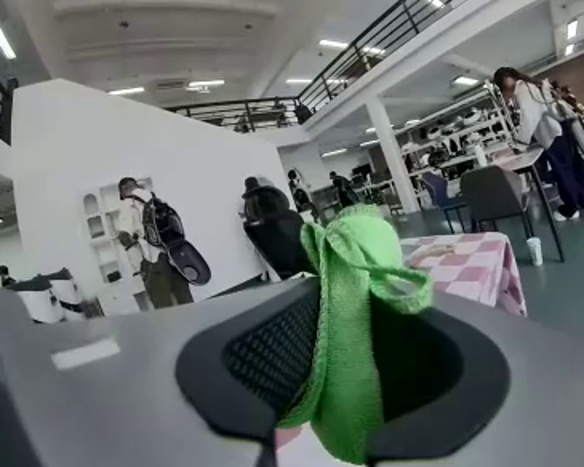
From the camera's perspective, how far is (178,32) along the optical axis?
483.9cm

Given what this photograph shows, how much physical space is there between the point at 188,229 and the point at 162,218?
3.959 ft

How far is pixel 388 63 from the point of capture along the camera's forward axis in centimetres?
302.3

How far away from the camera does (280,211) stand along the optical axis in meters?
1.144

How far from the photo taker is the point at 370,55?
3.875 meters

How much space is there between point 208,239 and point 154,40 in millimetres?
5611

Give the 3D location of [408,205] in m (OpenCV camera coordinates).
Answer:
(2.094, -0.439, 4.009)

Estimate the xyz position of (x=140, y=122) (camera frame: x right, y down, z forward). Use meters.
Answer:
(-2.241, -1.413, 3.043)

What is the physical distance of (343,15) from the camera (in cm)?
462.7

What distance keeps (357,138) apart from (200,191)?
17.675 ft

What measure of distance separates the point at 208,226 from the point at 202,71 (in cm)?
621.3

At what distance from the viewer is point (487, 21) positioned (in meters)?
1.553

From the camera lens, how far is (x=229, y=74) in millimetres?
7230

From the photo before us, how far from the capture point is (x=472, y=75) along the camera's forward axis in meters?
3.625

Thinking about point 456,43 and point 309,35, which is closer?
point 456,43

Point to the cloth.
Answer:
(346,315)

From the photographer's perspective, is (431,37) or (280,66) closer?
(431,37)

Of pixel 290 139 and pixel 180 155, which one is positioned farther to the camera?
pixel 290 139
